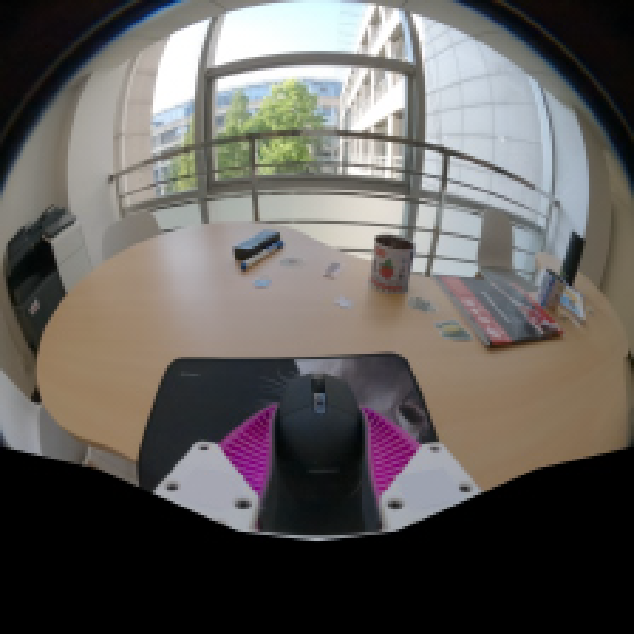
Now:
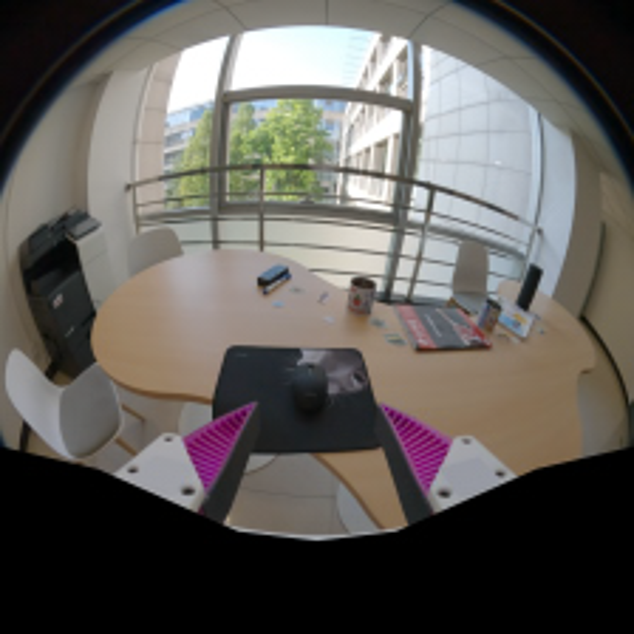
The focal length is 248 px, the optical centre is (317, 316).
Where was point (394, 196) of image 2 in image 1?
[405, 161]
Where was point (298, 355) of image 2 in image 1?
[291, 370]
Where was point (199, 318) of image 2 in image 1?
[146, 313]
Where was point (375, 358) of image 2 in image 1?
[430, 367]
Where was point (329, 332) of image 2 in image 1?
[347, 324]
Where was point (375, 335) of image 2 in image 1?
[420, 325]
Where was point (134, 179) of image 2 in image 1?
[117, 171]
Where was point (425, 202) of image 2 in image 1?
[440, 168]
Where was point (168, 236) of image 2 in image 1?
[146, 222]
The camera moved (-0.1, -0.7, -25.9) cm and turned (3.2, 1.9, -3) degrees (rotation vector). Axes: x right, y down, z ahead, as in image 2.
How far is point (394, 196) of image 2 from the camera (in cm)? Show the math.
Same point in image 1: (405, 161)
Lens distortion: too large to triangulate
Depth by eye ≈ 174.7 cm
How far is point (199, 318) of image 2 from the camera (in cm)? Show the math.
Same point in image 1: (146, 313)
Lens distortion: too large to triangulate
Depth by eye ≈ 61.3 cm
